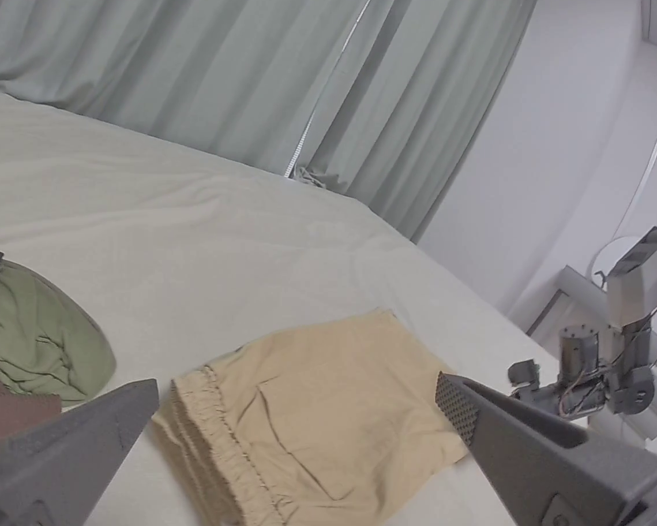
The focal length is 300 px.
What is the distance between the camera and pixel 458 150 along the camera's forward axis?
2.028 meters

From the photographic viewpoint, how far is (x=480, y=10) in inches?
53.90

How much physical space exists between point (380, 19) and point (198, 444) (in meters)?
1.581

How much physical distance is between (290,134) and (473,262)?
160.3cm

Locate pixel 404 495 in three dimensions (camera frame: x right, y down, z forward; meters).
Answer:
(0.076, 0.218, 0.243)

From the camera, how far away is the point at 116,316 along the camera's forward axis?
269 millimetres

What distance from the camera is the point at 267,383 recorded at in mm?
271

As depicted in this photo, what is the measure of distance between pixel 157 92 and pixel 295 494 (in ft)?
3.851

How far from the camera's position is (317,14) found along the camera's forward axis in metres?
0.968

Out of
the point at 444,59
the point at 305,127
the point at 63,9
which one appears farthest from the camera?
the point at 444,59

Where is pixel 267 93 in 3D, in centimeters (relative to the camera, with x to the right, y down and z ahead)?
(-23.7, -69.5, 109.3)

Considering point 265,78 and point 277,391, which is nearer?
point 277,391

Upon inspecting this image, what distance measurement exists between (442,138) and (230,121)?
1379mm

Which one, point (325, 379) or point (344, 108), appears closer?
point (325, 379)

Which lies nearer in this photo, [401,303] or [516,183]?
[401,303]

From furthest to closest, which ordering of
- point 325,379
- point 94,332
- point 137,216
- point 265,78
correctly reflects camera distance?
1. point 265,78
2. point 137,216
3. point 325,379
4. point 94,332

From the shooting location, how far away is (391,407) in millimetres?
348

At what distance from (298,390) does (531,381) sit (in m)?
0.315

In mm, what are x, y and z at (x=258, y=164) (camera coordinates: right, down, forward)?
(-313, -446, 1289)

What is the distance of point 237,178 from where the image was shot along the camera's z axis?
95.3cm

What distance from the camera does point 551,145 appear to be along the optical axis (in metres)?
1.767

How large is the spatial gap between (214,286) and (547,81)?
2.567 m

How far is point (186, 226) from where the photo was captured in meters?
0.499
